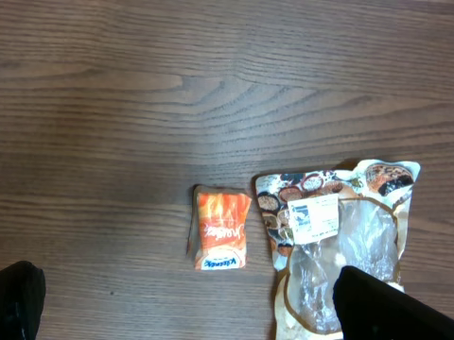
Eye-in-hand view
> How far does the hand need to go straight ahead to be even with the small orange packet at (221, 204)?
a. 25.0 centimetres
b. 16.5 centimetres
b
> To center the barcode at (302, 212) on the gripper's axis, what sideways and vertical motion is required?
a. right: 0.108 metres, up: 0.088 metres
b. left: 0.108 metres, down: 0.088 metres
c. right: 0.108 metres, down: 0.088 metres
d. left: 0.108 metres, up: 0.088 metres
c
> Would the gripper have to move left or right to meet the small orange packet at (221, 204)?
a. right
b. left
a
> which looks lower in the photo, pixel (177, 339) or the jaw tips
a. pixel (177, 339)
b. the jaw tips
a
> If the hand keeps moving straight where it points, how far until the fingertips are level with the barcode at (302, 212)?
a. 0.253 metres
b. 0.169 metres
b
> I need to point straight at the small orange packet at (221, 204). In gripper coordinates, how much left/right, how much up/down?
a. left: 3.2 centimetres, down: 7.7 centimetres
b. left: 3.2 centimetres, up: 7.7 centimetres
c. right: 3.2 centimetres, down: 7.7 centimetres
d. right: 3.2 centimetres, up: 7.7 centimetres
c
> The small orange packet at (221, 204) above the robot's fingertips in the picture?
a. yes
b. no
a
